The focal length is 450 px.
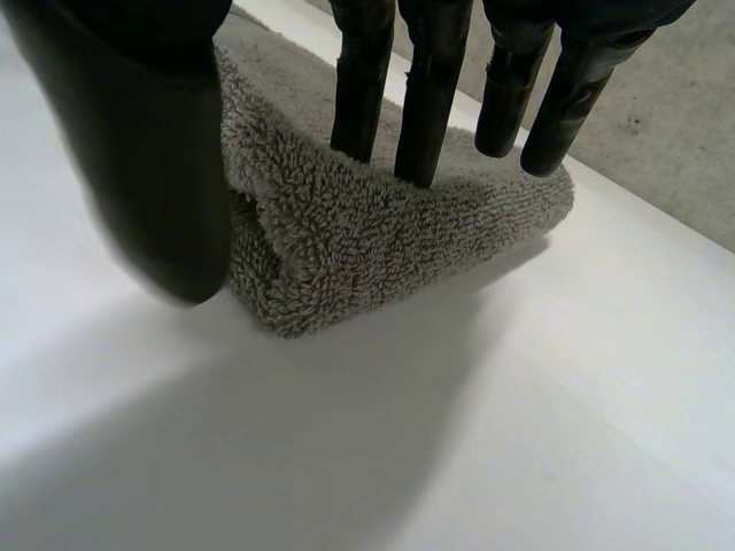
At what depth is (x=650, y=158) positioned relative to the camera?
590mm

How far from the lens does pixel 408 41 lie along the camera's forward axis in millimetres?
723

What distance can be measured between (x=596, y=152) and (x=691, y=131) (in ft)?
0.355

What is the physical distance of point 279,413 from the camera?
0.441 ft

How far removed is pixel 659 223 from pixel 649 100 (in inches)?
6.78

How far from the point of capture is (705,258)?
45.5 cm

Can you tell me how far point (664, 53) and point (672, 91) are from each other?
0.047m

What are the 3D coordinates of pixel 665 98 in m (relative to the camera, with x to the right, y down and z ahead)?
(0.380, -0.219, 0.563)

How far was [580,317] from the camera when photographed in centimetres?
23.3

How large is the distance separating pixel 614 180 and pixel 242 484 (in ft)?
2.139

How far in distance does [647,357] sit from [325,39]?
57.3 centimetres

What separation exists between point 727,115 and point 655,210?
0.130m

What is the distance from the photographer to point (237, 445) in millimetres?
124

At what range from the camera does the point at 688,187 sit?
576 millimetres

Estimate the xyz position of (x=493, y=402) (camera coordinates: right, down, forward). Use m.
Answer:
(0.048, 0.048, 0.166)

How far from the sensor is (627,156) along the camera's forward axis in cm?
60.4

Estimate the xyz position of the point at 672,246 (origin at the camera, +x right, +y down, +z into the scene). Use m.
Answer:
(0.305, -0.025, 0.443)

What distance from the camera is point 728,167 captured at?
0.548 metres

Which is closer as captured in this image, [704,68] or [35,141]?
[35,141]

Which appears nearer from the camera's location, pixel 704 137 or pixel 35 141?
pixel 35 141
